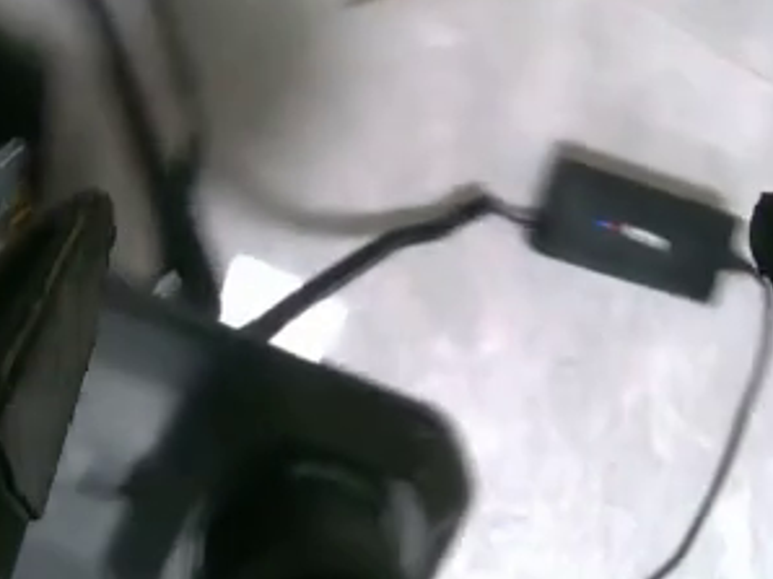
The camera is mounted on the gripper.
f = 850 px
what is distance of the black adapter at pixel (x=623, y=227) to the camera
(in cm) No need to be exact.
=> 82 centimetres
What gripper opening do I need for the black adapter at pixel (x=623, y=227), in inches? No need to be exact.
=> 4 inches
